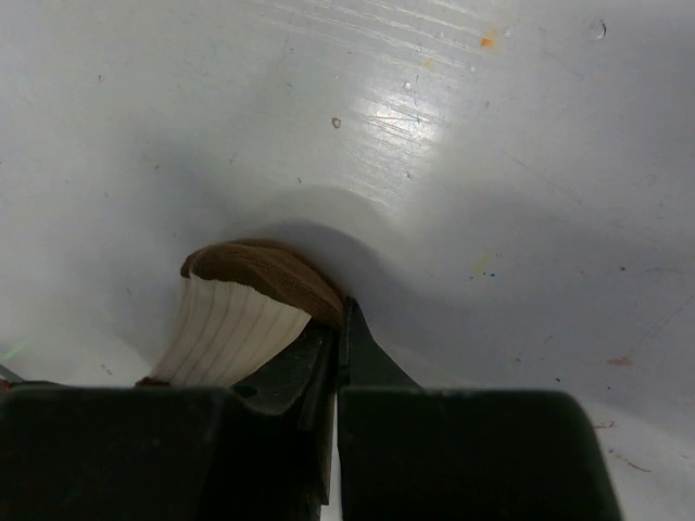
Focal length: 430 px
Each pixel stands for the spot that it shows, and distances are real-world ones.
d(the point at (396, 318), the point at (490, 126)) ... 6.9 centimeters.
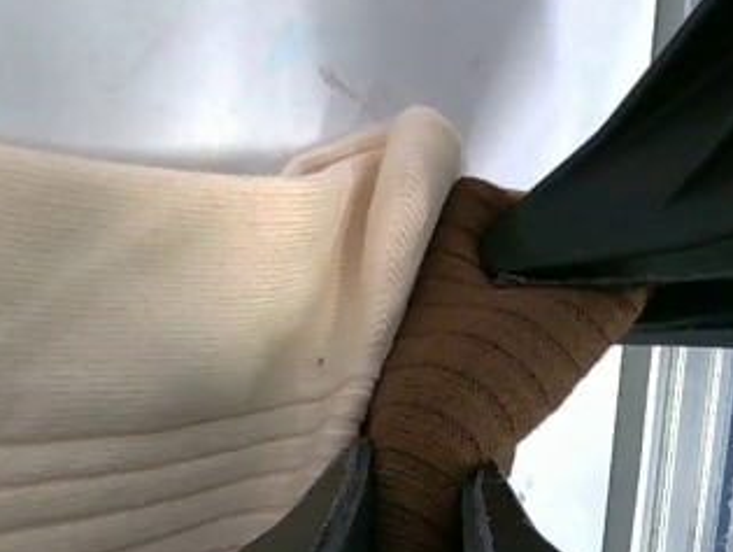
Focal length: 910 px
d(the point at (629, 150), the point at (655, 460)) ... 14.6 centimeters.
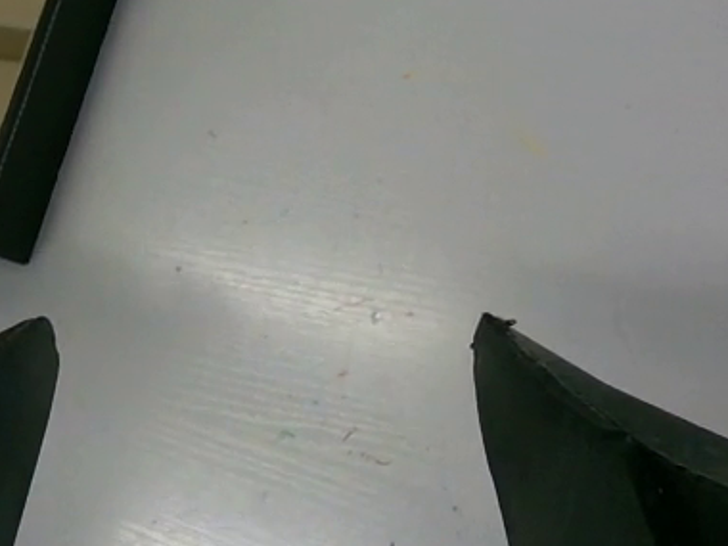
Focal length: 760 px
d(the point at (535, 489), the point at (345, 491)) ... 23.8 centimeters.
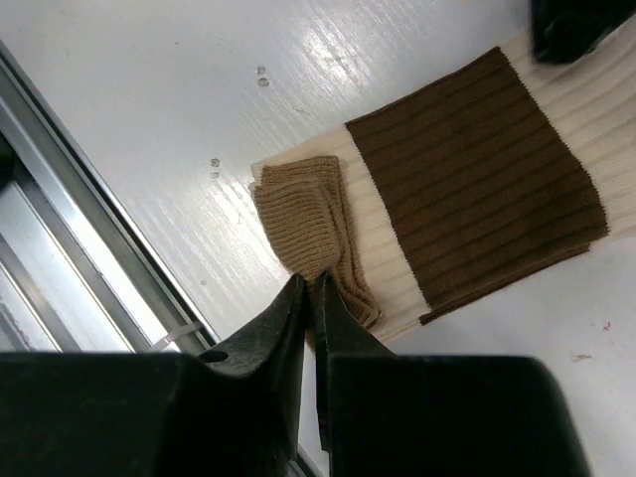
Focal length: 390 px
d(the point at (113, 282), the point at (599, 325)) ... 19.6 centimeters.
